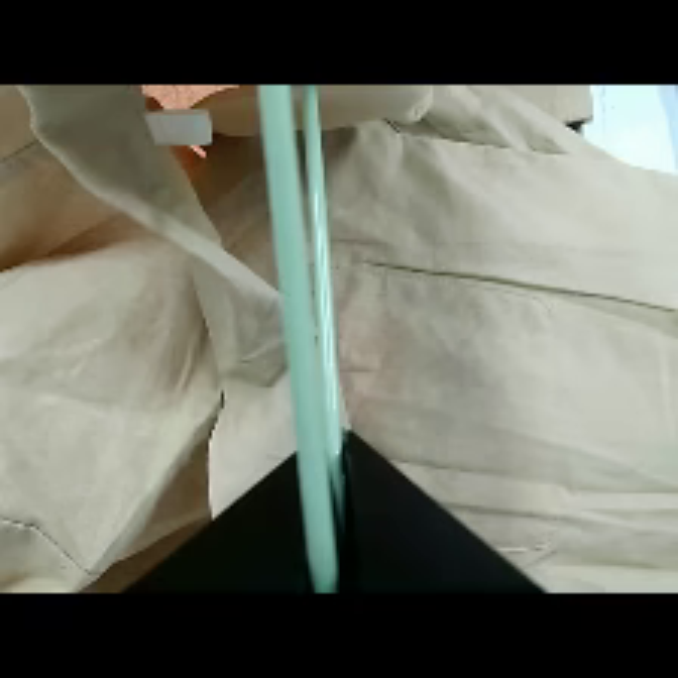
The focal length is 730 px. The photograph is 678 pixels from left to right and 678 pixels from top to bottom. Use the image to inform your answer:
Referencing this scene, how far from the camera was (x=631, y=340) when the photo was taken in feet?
1.227

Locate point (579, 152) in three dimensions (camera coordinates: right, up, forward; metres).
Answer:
(0.153, 0.115, 0.423)

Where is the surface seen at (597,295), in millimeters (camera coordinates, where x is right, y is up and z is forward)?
(149, 29, 385)

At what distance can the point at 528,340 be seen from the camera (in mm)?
372

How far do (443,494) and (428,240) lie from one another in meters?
0.135

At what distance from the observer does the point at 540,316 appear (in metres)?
0.378

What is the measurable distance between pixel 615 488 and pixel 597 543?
28mm

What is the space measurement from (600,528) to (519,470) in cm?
4.6

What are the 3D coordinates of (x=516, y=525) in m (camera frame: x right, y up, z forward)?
(0.094, -0.082, 0.340)

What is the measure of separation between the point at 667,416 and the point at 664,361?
0.091 feet

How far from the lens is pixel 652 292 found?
384mm

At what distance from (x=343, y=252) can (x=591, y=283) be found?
0.133 meters

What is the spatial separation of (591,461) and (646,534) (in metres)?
0.041

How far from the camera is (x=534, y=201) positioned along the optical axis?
0.405 metres

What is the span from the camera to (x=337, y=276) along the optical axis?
14.83 inches

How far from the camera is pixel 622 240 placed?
40.1 centimetres

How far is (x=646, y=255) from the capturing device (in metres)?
0.397

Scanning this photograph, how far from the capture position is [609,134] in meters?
0.443
